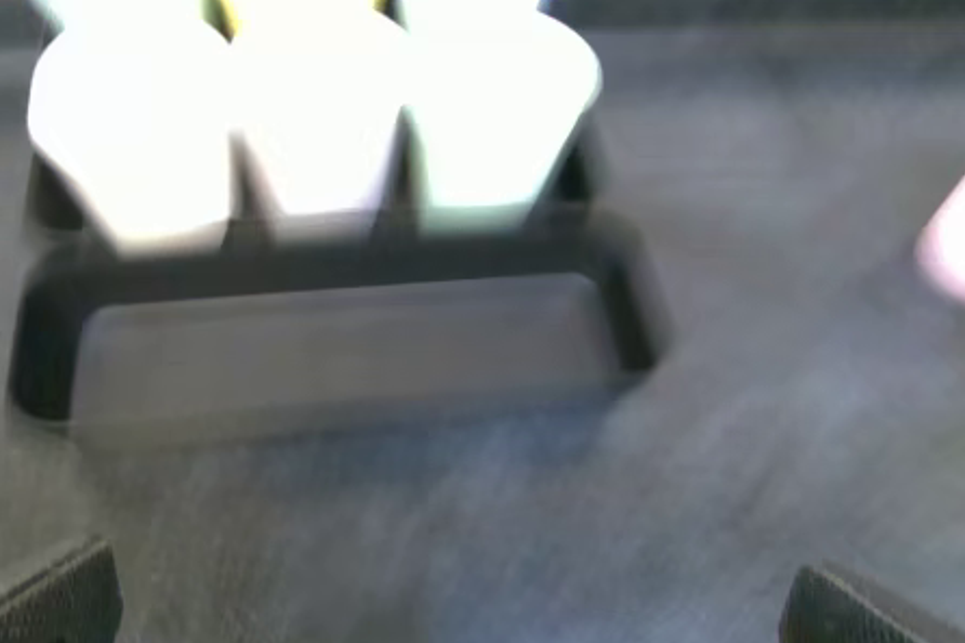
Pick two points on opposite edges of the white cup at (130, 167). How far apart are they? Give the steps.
Actual size ≈ 9.3 cm
Endpoints: (127, 32), (133, 253)
Size in pixels = √((133 − 127)² + (253 − 32)²) = 221 px
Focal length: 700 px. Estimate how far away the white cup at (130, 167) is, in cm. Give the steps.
Distance from the camera = focal length × actual size / size in pixels = 700 × 9.3 / 221 = 29.5 cm
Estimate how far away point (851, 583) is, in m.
0.087
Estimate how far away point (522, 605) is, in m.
0.279
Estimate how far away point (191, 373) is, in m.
0.319
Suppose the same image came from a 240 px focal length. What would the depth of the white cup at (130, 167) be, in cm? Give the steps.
Distance from the camera = focal length × actual size / size in pixels = 240 × 9.3 / 221 = 10.1 cm
